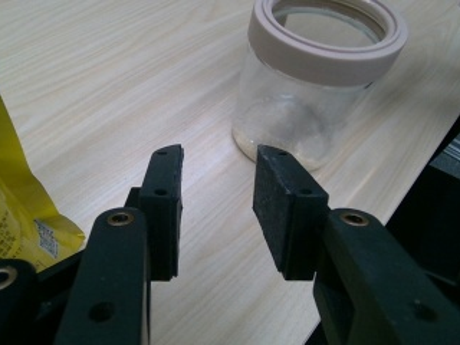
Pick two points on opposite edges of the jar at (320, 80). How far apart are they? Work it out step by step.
Real size ≈ 7.4 cm
Endpoints: (243, 68), (366, 88)
Apparent size = √((366 - 243)² + (88 - 68)²) = 125 px
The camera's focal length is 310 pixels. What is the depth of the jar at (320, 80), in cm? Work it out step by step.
Depth = focal length × real size / apparent size = 310 × 7.4 / 125 = 18.4 cm
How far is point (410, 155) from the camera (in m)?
0.237
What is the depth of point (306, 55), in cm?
15.6
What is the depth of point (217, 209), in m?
0.201
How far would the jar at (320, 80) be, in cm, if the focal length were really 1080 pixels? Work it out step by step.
Depth = focal length × real size / apparent size = 1080 × 7.4 / 125 = 63.9 cm
